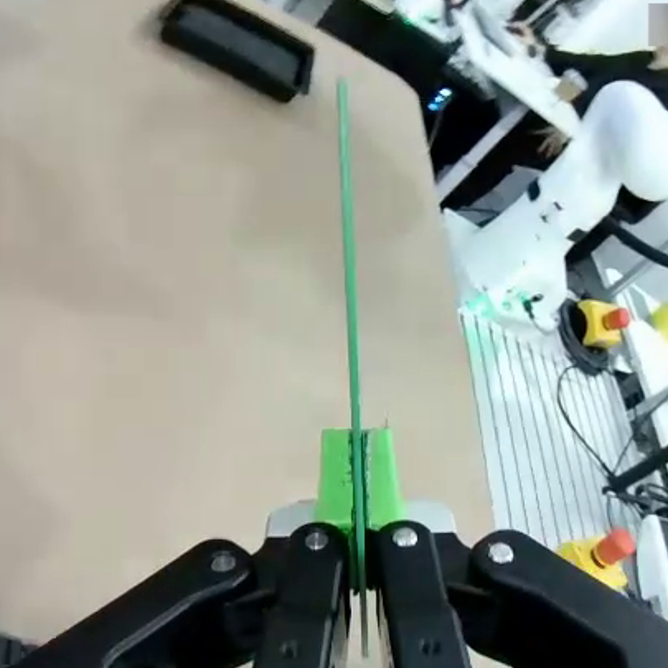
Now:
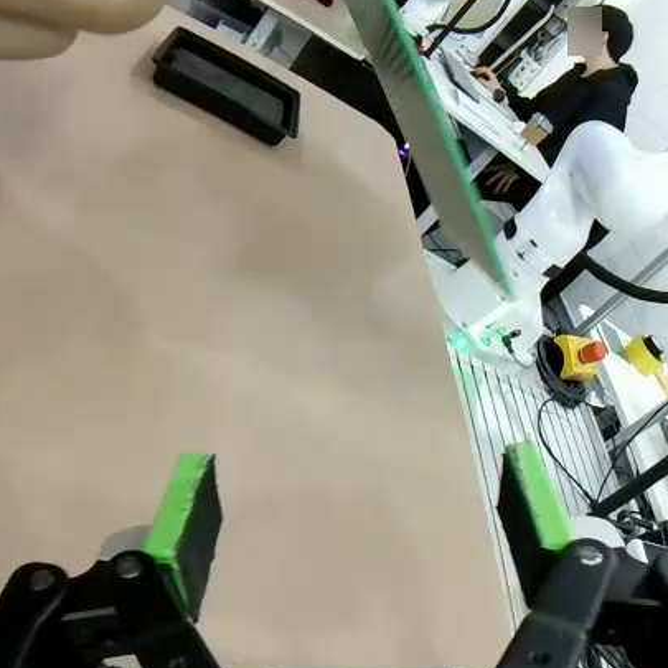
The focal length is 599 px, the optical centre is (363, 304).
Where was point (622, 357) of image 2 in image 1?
[649, 323]
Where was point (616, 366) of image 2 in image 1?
[641, 334]
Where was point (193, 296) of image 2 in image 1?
[192, 261]
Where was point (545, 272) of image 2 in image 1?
[569, 236]
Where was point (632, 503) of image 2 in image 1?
[654, 477]
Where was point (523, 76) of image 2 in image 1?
[559, 32]
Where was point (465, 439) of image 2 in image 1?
[475, 408]
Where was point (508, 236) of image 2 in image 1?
[532, 198]
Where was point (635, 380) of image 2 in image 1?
[661, 348]
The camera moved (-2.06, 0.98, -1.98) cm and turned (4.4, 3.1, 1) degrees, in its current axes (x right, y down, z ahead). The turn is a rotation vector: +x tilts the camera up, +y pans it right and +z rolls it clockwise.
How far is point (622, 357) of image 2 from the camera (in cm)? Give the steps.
In image 1: (649, 323)
Lens distortion: too large to triangulate
Depth ~ 130.1 cm
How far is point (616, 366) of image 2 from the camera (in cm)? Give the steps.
In image 1: (641, 334)
Lens distortion: too large to triangulate
Depth ~ 122.0 cm
